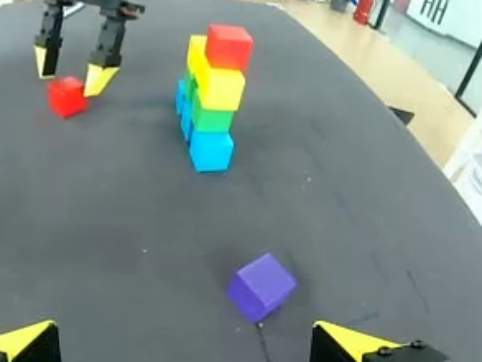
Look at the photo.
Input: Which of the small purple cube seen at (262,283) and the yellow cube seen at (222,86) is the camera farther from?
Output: Looks like the yellow cube.
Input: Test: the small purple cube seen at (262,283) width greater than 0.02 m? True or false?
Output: true
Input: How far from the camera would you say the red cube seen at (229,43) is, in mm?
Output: Maybe 253 mm.
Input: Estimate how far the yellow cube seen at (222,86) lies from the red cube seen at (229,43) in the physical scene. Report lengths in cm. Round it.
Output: I get 4 cm.
